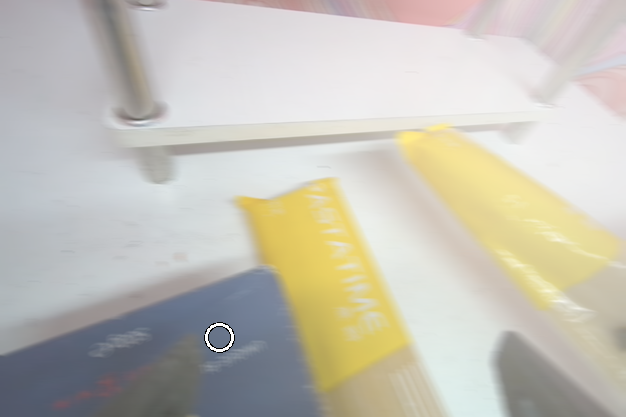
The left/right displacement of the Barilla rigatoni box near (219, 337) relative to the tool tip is 5.8 cm to the left.
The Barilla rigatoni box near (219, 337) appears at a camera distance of 13.7 cm.
